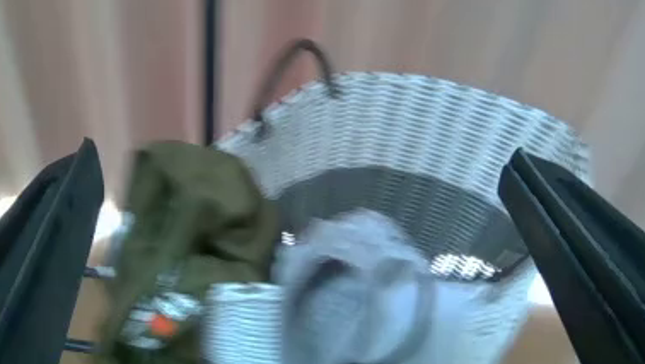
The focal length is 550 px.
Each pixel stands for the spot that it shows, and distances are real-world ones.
Now find how far the spot at pixel <261, 132> is from the spot at pixel <203, 265>. Write numbers in words. Answer: eight inches
Now find how far the spot at pixel <91, 67> is from the spot at pixel <130, 108>. Write numbers in words. Answer: three inches
Now find how far the spot at pixel <623, 199> is from the spot at pixel <592, 318>. Write numbers in words. Answer: thirty-nine inches
What's the depth to the spot at pixel <623, 199>? Write numbers in words. Answer: forty inches
Give me the depth of the spot at pixel <16, 122>. Write numbers in words. Answer: thirty-six inches
Give me the range from the camera to the spot at pixel <130, 108>. Write numbers in words. Answer: thirty-five inches
